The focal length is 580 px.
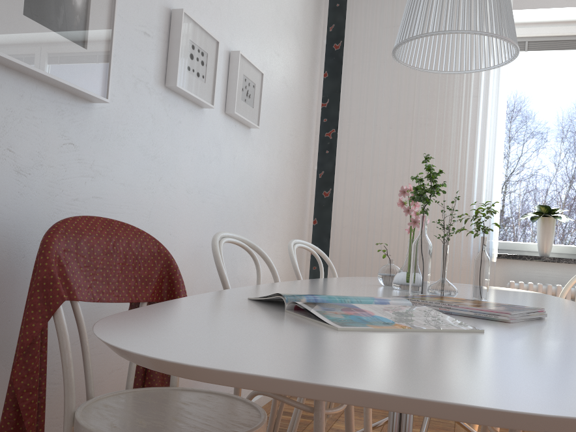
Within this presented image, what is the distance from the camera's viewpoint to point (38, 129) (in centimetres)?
146

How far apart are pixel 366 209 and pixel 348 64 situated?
37.8 inches

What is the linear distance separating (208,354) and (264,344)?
98mm

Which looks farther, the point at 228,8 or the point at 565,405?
the point at 228,8

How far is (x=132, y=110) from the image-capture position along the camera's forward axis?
1845mm

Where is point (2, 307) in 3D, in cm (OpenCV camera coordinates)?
(-68, 22, 137)

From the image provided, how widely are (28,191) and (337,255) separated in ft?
8.35

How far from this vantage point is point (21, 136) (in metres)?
1.40

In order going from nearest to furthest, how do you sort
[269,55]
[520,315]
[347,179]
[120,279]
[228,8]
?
[520,315] < [120,279] < [228,8] < [269,55] < [347,179]

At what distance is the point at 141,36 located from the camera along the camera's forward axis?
188 centimetres

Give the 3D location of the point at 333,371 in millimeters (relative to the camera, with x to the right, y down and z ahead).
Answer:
(44, 148, 545)

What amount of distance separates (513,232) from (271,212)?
1.67 meters

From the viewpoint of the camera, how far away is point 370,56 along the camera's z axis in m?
3.76

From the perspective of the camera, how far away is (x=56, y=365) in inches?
61.3

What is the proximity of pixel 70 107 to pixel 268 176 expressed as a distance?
1593mm

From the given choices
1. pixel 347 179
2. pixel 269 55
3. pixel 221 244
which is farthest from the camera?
pixel 347 179

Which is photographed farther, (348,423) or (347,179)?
(347,179)

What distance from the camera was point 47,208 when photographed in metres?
1.50

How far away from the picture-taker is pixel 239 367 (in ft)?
1.75

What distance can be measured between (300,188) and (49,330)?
229 cm

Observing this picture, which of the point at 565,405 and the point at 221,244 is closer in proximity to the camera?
the point at 565,405

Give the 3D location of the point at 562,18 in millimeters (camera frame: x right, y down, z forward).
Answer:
(1734, -1245, 3670)

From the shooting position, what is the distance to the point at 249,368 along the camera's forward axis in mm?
533
